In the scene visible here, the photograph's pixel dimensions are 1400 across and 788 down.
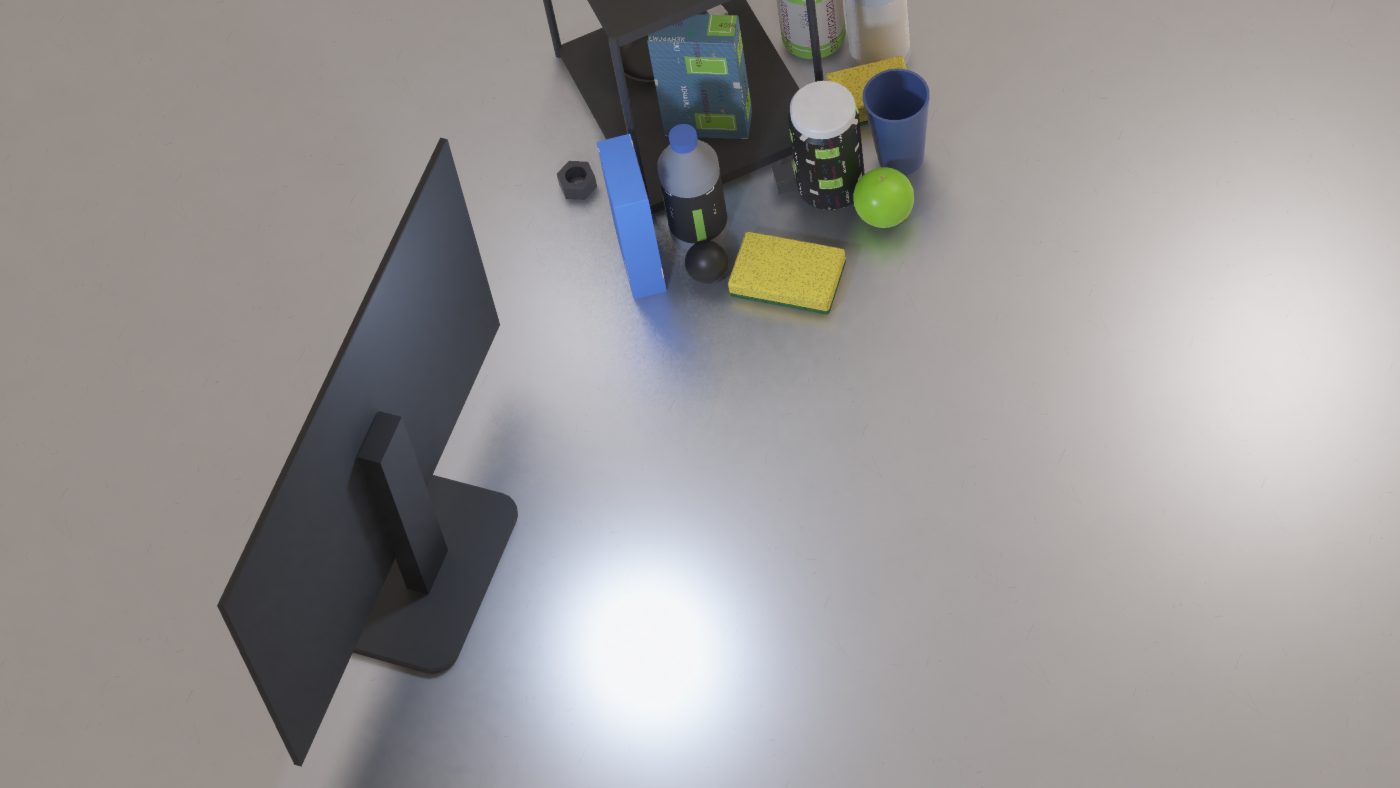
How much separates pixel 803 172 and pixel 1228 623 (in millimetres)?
691

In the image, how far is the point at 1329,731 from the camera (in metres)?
3.173

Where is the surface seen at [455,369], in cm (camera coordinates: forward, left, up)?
(334.1, 25.5, 2.6)

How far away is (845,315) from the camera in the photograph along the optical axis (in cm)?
349.1

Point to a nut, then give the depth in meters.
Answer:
(574, 172), 3.619 meters

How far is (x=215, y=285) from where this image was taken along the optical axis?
359.9cm

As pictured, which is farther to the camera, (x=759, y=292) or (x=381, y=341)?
(x=759, y=292)

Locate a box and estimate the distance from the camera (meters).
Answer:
[631, 216], 3.401 meters

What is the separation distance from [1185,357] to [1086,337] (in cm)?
10.8

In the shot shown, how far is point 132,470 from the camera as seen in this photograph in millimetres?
3479

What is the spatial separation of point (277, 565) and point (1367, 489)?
1.131 metres

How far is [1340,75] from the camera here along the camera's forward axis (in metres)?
3.593

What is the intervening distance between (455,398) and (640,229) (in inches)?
10.68

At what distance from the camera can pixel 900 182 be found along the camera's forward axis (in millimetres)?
3508

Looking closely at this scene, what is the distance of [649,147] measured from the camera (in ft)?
11.872

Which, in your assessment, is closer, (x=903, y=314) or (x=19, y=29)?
(x=903, y=314)

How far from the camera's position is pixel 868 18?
140.53 inches

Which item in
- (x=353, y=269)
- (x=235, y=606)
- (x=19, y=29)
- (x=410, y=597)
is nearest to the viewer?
(x=235, y=606)

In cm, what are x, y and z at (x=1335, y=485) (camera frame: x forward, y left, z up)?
(331.8, -65.8, -9.5)
